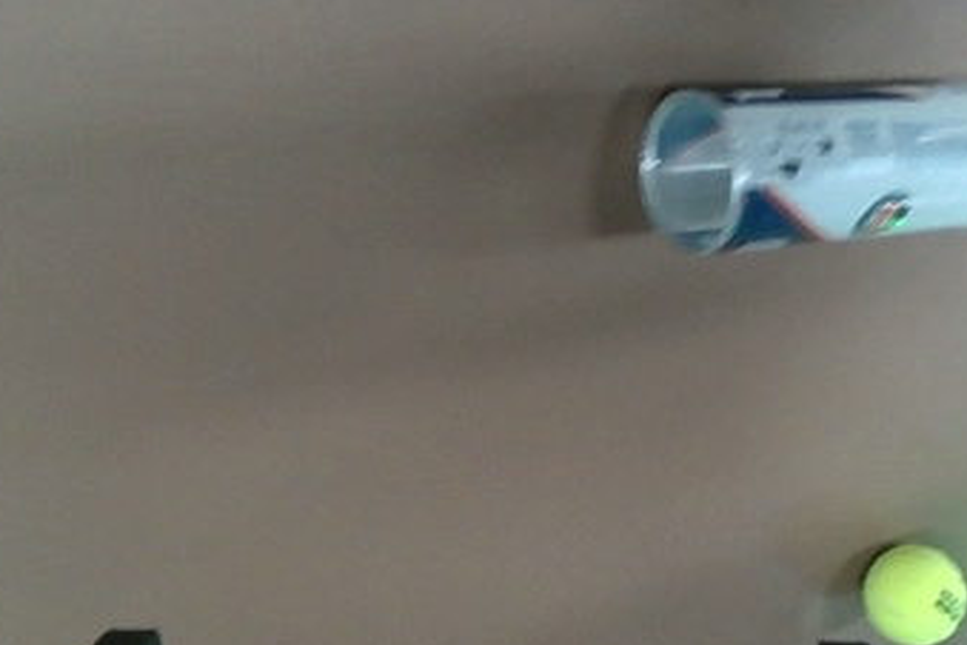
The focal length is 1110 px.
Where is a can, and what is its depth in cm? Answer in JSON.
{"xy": [751, 169], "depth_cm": 49.0}
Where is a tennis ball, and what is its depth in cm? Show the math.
Location: (914, 592)
Edges: (862, 596), (965, 596)
Apparent span = 965 - 862 = 103 px
True span: about 6.6 cm
Depth = focal length * true span / apparent span = 1110 * 6.6 / 103 = 71.1 cm
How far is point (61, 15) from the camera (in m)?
0.39
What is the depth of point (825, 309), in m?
0.64
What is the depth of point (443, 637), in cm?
61.0
